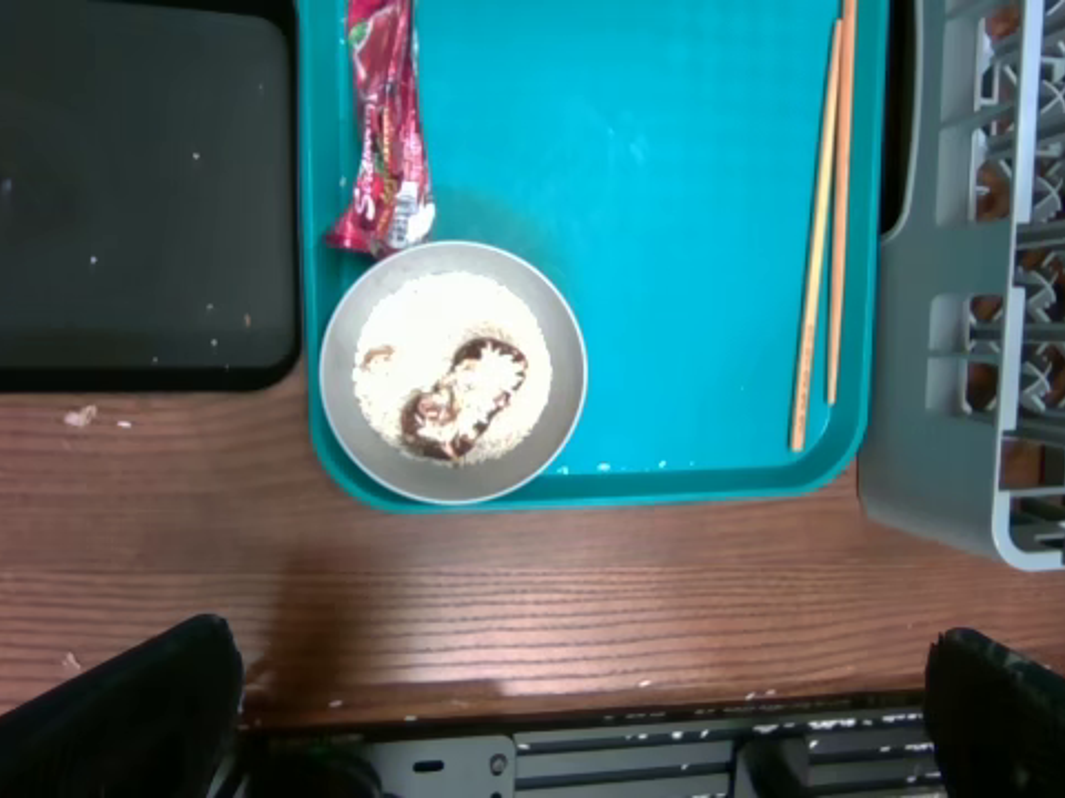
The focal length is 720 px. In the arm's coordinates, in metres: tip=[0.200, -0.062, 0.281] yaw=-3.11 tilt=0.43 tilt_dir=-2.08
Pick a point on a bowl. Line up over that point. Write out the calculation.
Bowl: pixel (438, 484)
Spot straight below the gripper: (458, 422)
Offset right in the picture ≈ -0.010 m
Offset up in the picture ≈ -0.029 m
Picture right, in the arm's axes = (cos(yaw), sin(yaw)) = (cos(-3.11), sin(-3.11)) = (-1.000, -0.032)
Picture up, in the arm's axes = (-sin(yaw), cos(yaw)) = (0.032, -1.000)
Move = offset right × picture right + offset up × picture up = -0.010 × (-1.000, -0.032) + (-0.029) × (0.032, -1.000) = (0.009, 0.029) m
Goal = tip + move = (0.200, -0.062) + (0.009, 0.029) = (0.209, -0.033) m
Length of the move = √(0.009² + 0.029²) = 0.030 m
Lined up to begin with (within 0.02 m)? 0.030 ≥ 0.02, so no
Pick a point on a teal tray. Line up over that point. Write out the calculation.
Teal tray: pixel (620, 111)
Spot straight below the gripper: (458, 422)
Offset right in the picture ≈ 0.086 m
Offset up in the picture ≈ 0.160 m
Picture right, in the arm's axes = (cos(yaw), sin(yaw)) = (cos(-3.11), sin(-3.11)) = (-1.000, -0.032)
Picture up, in the arm's axes = (-sin(yaw), cos(yaw)) = (0.032, -1.000)
Move = offset right × picture right + offset up × picture up = 0.086 × (-1.000, -0.032) + 0.160 × (0.032, -1.000) = (-0.081, -0.163) m
Goal = tip + move = (0.200, -0.062) + (-0.081, -0.163) = (0.119, -0.225) m
Length of the move = √((-0.081)² + (-0.163)²) = 0.182 m
Lined up to begin with (within 0.02 m)? 0.182 ≥ 0.02, so no
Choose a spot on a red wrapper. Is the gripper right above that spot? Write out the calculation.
Red wrapper: pixel (389, 218)
Spot straight below the gripper: (458, 422)
Offset right in the picture ≈ -0.031 m
Offset up in the picture ≈ 0.094 m
Picture right, in the arm's axes = (cos(yaw), sin(yaw)) = (cos(-3.11), sin(-3.11)) = (-1.000, -0.032)
Picture up, in the arm's axes = (-sin(yaw), cos(yaw)) = (0.032, -1.000)
Move = offset right × picture right + offset up × picture up = -0.031 × (-1.000, -0.032) + 0.094 × (0.032, -1.000) = (0.034, -0.093) m
Goal = tip + move = (0.200, -0.062) + (0.034, -0.093) = (0.234, -0.155) m
Length of the move = √(0.034² + (-0.093)²) = 0.099 m
Lined up (within 0.02 m)? 0.099 ≥ 0.02, so no
